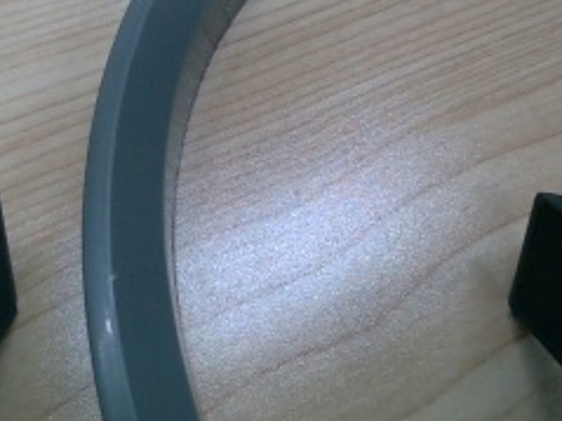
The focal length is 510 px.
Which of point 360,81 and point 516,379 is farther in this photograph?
point 360,81

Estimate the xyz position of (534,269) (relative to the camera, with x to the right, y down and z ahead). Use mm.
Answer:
(41, 10, 86)

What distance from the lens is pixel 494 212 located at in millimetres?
109

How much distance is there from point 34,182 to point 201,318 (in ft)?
0.147

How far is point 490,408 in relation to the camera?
0.093m

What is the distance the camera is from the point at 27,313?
0.295 feet

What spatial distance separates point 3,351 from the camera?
8.7cm

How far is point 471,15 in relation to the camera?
0.431ft

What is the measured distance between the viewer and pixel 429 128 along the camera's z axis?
0.381 ft

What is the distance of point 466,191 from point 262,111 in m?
0.046

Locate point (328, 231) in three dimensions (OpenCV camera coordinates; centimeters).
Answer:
(0.9, 0.4, 10.3)

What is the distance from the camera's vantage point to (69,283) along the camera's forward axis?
0.306 feet

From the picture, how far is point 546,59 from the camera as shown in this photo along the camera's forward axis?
128 millimetres

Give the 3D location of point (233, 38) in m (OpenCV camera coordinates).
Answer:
(-0.011, -0.041, 0.121)

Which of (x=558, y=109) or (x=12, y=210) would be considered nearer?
(x=12, y=210)

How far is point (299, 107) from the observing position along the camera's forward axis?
115 millimetres

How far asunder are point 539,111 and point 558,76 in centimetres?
1.2

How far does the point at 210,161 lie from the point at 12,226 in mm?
42

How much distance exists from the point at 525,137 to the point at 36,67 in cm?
11.1

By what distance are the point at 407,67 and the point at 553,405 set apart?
0.076 meters

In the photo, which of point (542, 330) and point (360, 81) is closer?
point (542, 330)
